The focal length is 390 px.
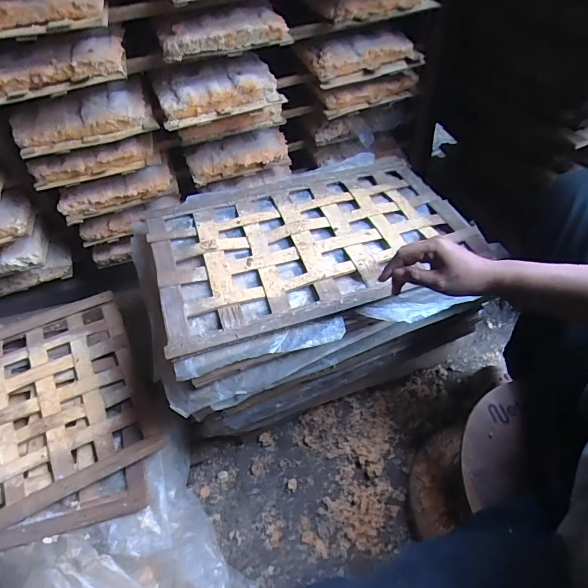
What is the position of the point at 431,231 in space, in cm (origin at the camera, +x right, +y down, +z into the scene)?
(24.7, -11.2, 69.8)

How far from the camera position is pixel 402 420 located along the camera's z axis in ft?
2.645

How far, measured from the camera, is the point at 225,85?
0.728 m

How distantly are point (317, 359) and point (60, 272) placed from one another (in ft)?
2.188

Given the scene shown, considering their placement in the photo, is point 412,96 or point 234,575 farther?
point 412,96

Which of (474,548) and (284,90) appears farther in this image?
(284,90)

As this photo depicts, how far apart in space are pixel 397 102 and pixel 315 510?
0.843 metres

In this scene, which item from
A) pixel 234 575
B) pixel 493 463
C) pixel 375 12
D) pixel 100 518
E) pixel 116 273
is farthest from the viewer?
pixel 116 273

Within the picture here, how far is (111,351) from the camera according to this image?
72.4cm

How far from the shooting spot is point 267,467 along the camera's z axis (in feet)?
2.498

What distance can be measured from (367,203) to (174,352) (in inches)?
17.34

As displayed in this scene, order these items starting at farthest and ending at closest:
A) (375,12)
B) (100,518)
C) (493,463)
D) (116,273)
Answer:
(116,273) > (375,12) > (100,518) > (493,463)

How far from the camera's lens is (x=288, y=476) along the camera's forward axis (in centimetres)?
75.0

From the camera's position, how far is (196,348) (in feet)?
1.799

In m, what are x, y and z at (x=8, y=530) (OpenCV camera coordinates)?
(-0.431, 0.358, 0.587)

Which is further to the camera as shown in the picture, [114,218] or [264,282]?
[114,218]

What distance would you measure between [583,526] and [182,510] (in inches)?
22.25

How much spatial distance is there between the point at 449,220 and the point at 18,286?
3.059 feet

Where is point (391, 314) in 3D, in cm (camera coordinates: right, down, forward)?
(14.9, 3.1, 59.9)

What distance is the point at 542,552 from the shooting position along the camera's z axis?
1.263 feet

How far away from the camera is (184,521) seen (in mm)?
646

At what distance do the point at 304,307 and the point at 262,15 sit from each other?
544mm

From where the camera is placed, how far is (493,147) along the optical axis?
102.7 centimetres
